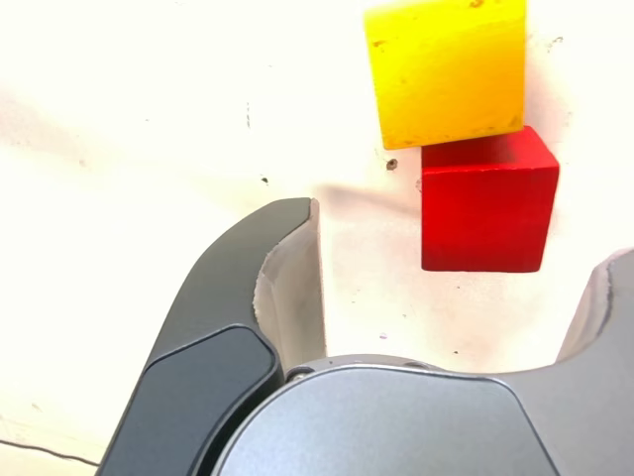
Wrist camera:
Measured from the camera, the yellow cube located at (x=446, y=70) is 107 mm away.
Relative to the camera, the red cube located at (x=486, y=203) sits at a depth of 124 mm.
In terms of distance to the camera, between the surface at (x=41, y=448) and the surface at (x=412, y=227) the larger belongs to the surface at (x=41, y=448).
